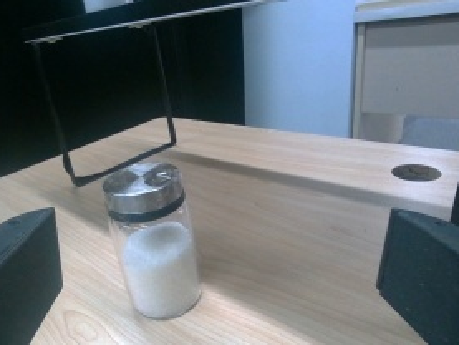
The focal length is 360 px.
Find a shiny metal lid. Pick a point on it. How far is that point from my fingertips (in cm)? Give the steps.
Where the fingertips would meet: pixel (215, 219), depth ≈ 11.2 cm
Shiny metal lid: pixel (144, 191), depth ≈ 27.4 cm
Forward = object depth - fingertip depth = 27.4 - 11.2 = 16.2 cm
Right of the fingertips ≈ -4.1 cm
Down from the fingertips ≈ -1.2 cm
Straight-line distance = sqrt(forward^2 + right^2 + down^2) = sqrt(16.2^2 + (-4.1)^2 + (-1.2)^2) = 16.8 cm
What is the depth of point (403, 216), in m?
0.088
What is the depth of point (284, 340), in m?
0.283
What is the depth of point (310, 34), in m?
1.618
